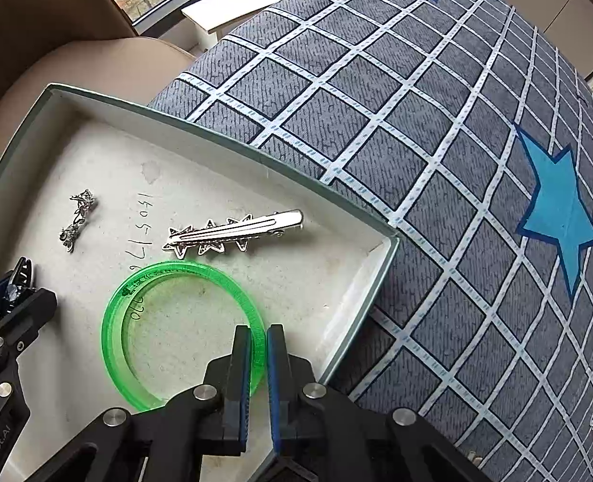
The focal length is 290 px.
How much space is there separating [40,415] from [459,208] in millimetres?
286

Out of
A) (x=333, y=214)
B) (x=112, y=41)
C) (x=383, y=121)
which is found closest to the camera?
(x=333, y=214)

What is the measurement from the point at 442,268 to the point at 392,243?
5.3cm

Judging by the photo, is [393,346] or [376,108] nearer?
[393,346]

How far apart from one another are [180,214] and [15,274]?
0.11 m

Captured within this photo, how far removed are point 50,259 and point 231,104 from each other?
13.9cm

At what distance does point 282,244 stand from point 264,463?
0.313 ft

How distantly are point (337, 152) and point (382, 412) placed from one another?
13.4 centimetres

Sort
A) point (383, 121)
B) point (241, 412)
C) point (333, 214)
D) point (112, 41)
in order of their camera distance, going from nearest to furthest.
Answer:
point (241, 412), point (333, 214), point (383, 121), point (112, 41)

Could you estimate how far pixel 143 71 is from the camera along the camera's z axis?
0.29m

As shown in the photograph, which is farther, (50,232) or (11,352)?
(50,232)

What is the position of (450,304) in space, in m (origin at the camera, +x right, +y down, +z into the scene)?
(0.081, 0.031, 0.136)

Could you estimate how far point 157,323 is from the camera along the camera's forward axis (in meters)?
0.12

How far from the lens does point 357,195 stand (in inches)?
5.64

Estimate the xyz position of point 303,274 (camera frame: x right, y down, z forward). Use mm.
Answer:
(3, 15, 132)

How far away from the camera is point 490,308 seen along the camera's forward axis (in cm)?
13.6

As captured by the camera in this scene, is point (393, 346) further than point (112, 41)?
No

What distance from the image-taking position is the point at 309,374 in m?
0.09

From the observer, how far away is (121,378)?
0.11 meters

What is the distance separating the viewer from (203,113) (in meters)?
0.15

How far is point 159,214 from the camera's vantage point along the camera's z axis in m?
0.13

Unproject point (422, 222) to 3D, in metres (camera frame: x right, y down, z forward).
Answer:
(0.066, -0.010, 0.142)

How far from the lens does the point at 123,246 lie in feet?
0.42
